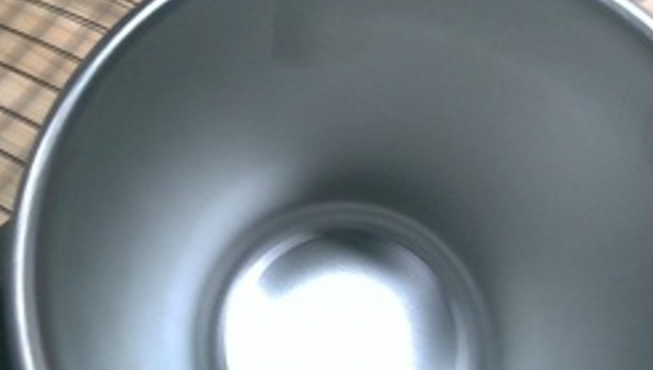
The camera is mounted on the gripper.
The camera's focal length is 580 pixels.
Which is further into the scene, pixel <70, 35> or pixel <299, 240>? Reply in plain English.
pixel <70, 35>
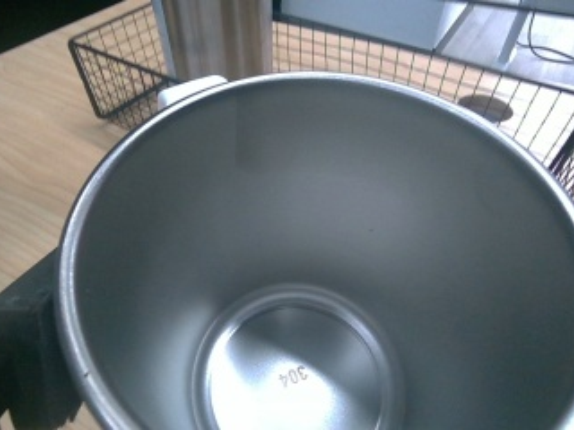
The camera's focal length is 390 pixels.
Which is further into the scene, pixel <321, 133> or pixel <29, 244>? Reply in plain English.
pixel <29, 244>
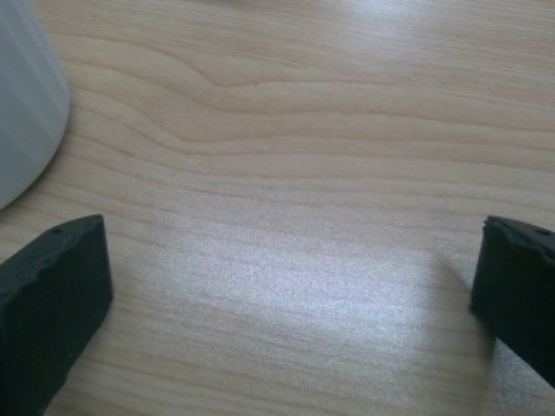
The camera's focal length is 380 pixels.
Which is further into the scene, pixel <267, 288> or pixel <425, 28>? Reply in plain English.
pixel <425, 28>
